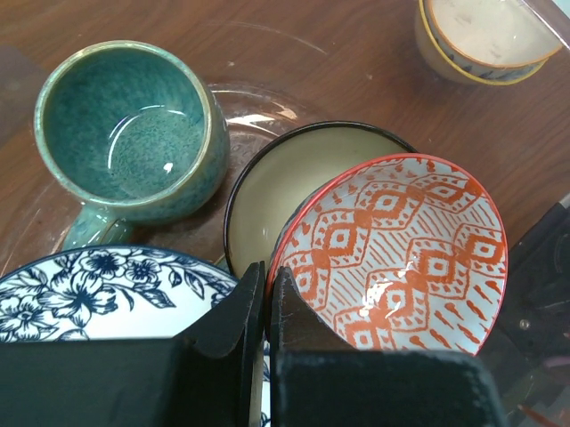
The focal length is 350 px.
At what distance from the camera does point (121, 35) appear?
10.7 in
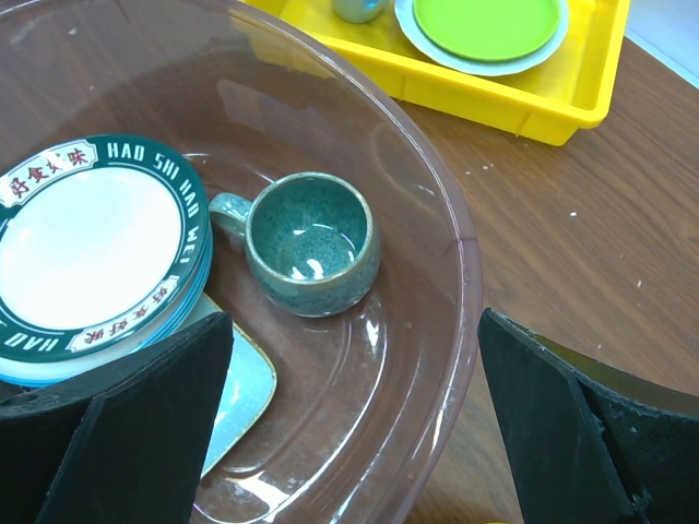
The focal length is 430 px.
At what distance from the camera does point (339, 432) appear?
13.6 in
